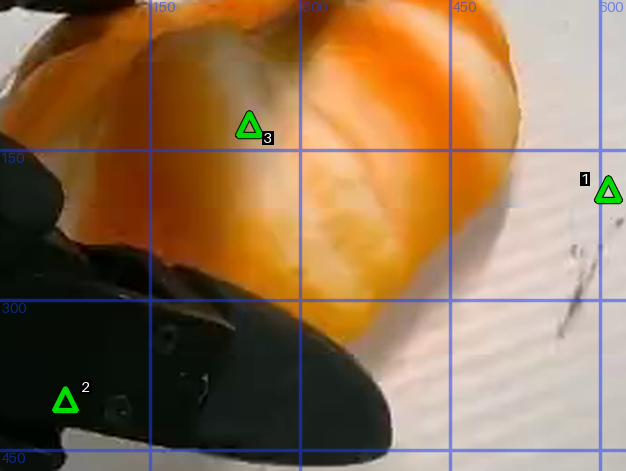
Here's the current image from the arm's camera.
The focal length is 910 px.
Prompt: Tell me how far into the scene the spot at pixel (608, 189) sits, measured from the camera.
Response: Close to 18.9cm.

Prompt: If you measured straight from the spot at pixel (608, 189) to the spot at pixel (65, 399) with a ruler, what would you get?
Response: About 13.2cm apart.

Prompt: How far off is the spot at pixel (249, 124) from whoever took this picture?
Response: The camera is 13.5cm from the spot at pixel (249, 124).

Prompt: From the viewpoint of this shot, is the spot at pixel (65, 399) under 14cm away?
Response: Yes.

